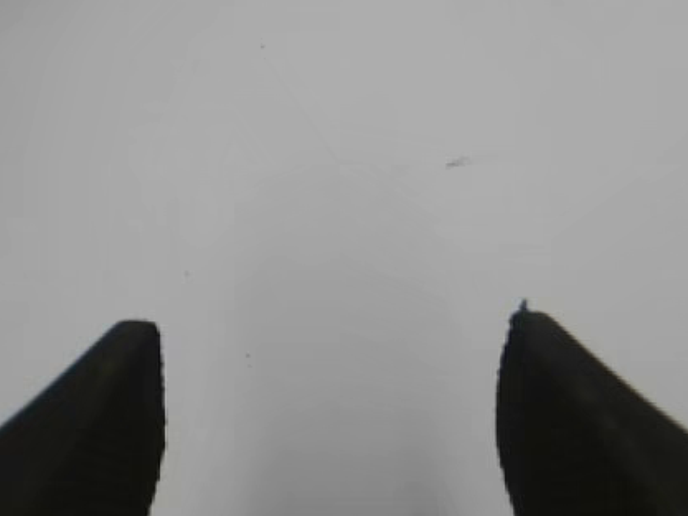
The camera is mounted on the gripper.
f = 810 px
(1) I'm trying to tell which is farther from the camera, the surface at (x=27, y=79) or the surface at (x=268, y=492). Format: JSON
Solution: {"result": "surface at (x=27, y=79)"}
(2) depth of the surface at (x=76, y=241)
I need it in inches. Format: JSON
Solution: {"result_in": 12.2}
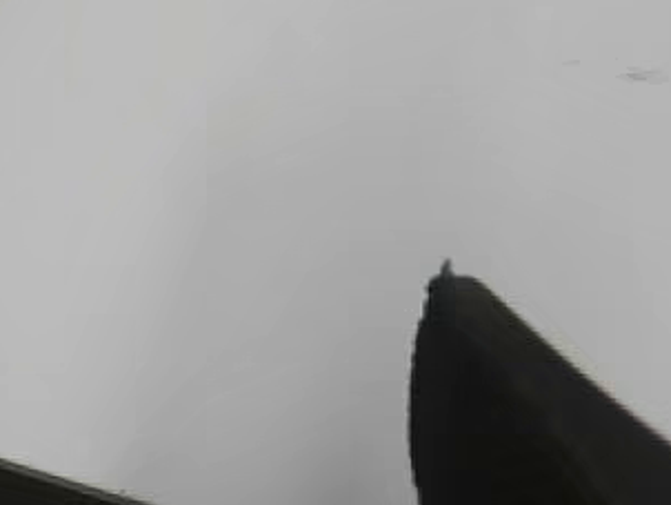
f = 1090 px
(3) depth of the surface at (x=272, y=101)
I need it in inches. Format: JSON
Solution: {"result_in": 11.8}
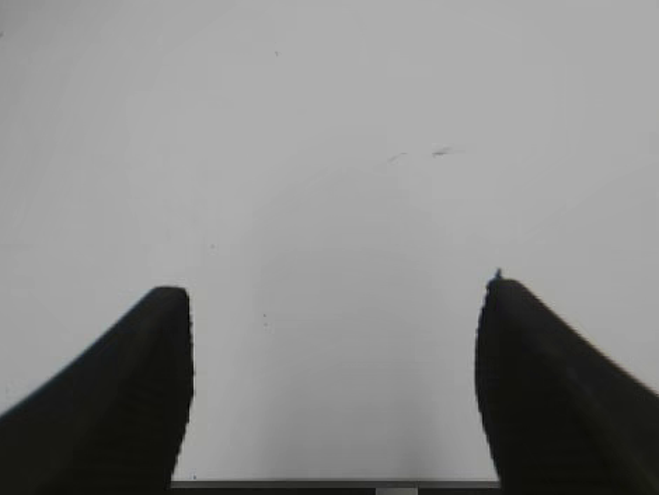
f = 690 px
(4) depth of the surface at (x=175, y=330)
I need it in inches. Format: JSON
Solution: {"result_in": 4.3}
